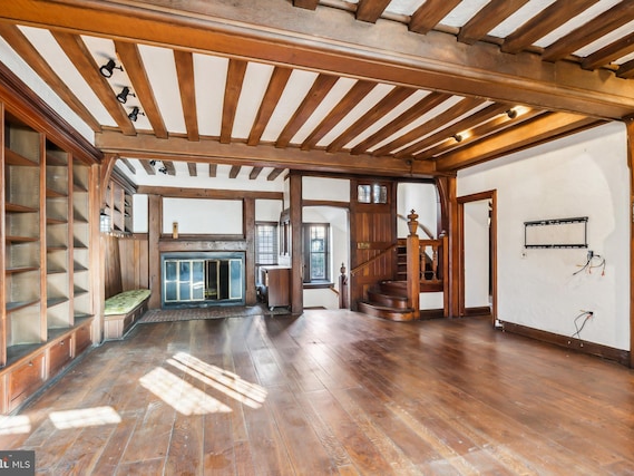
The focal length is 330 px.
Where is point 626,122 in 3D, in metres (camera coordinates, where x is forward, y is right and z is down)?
(3.41, 3.14, -1.18)

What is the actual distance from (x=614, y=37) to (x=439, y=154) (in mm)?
3171

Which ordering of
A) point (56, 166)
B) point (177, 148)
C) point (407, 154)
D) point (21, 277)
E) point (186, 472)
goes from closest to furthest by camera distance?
1. point (186, 472)
2. point (21, 277)
3. point (56, 166)
4. point (177, 148)
5. point (407, 154)

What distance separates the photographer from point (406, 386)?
3.02m

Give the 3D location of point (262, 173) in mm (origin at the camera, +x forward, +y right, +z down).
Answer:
(7065, -1160, -1370)

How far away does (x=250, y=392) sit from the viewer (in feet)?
9.43

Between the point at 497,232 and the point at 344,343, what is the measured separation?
9.97 ft

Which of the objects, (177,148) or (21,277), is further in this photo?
(177,148)

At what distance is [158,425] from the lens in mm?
2344

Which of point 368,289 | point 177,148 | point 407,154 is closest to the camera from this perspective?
point 177,148

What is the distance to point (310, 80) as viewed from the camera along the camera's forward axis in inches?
122

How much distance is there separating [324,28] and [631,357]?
14.1 feet

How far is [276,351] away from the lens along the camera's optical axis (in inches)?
159

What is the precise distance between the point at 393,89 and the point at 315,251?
6675 mm

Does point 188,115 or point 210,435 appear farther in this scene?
point 188,115

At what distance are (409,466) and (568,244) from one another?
3664 mm

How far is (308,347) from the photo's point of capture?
4218mm

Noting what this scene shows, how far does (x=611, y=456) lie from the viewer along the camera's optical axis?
1.99 meters

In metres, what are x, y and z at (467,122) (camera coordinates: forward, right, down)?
(4.02, 1.80, -1.39)

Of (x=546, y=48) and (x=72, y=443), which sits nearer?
(x=72, y=443)

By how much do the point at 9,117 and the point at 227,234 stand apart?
479cm

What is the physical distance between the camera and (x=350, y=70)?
233cm

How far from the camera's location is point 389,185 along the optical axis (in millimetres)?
6947
